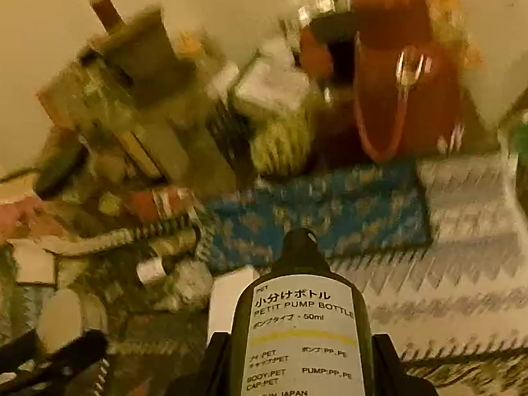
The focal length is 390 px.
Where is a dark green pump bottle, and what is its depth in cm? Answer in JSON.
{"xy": [301, 356], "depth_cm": 8.5}
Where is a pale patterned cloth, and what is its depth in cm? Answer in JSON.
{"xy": [467, 312], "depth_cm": 29.6}
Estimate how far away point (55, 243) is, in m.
0.487
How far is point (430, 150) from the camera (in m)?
0.336
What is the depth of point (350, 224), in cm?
39.4
